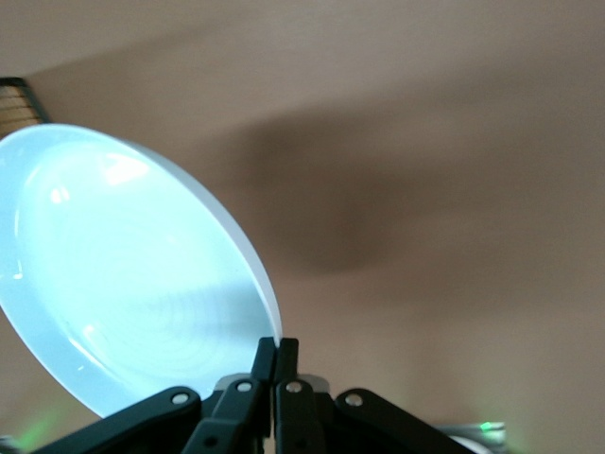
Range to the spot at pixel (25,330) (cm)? 20.7cm or so.
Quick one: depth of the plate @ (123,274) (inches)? Approximately 7.6in.
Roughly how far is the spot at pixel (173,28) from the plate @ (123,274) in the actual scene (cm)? Roughly 29.1cm in a straight line.
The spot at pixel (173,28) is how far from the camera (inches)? That's 14.6in.
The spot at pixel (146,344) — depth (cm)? Its depth is about 21.0cm.
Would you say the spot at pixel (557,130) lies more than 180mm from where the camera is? Yes
